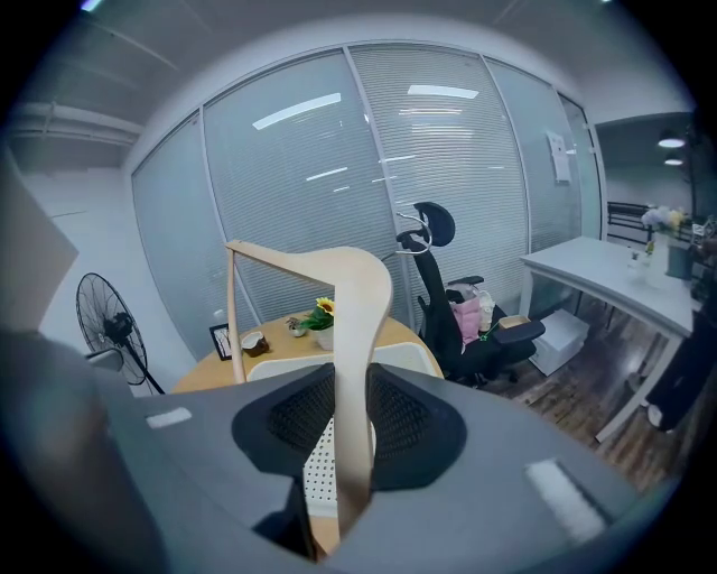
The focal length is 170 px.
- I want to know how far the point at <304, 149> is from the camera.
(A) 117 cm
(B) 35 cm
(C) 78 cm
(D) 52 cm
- (C)
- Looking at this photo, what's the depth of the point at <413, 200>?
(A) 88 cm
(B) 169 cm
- (A)
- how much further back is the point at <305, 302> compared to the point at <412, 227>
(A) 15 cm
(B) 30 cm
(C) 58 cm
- (A)
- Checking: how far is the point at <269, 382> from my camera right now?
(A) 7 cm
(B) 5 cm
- (A)
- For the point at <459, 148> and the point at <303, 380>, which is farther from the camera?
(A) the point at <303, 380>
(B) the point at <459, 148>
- (B)
